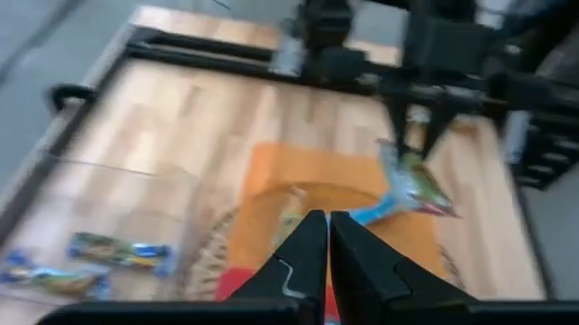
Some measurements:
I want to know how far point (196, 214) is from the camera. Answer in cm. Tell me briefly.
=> The estimated depth of point (196, 214) from the camera is 50.9 centimetres.
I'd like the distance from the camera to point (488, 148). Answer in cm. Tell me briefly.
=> From the lens, point (488, 148) is about 64.1 centimetres away.
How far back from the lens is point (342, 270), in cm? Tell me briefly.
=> The z-distance from the camera to point (342, 270) is 8.5 centimetres.
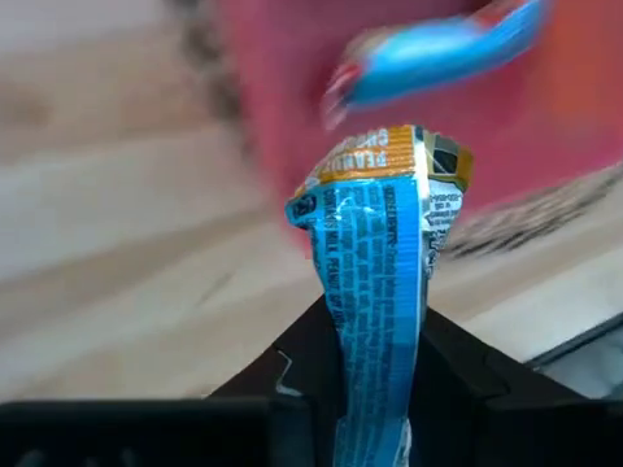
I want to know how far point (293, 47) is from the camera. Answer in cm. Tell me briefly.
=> The estimated depth of point (293, 47) from the camera is 18.9 centimetres.
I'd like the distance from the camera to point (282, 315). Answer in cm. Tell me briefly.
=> From the lens, point (282, 315) is about 23.8 centimetres away.
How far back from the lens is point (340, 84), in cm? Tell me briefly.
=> The z-distance from the camera to point (340, 84) is 18.5 centimetres.
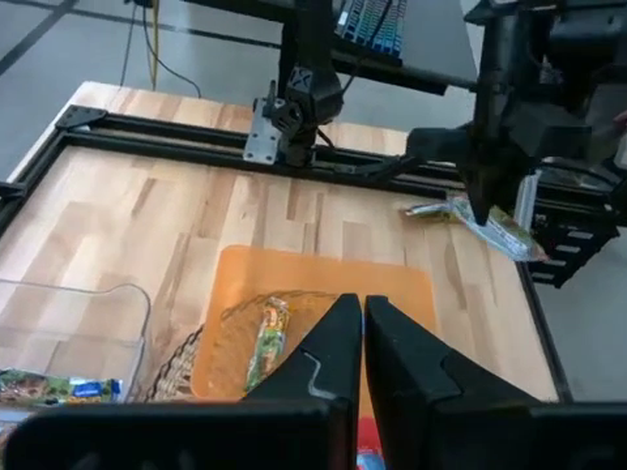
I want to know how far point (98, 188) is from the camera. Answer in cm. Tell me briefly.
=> The estimated depth of point (98, 188) from the camera is 62.5 centimetres.
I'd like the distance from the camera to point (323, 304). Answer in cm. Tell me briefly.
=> From the lens, point (323, 304) is about 54.3 centimetres away.
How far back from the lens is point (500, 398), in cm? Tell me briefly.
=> The z-distance from the camera to point (500, 398) is 5.7 centimetres.
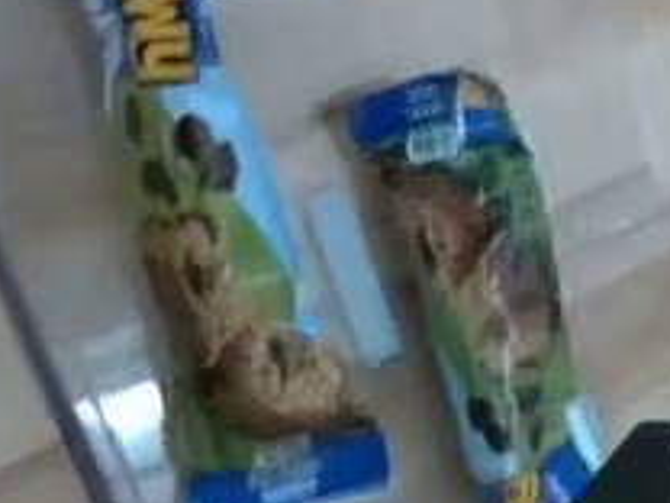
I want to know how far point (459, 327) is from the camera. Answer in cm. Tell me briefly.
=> The estimated depth of point (459, 327) from the camera is 21.2 centimetres.
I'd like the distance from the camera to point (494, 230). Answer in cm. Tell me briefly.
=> From the lens, point (494, 230) is about 21.0 centimetres away.
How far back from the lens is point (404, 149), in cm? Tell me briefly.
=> The z-distance from the camera to point (404, 149) is 21.0 centimetres.
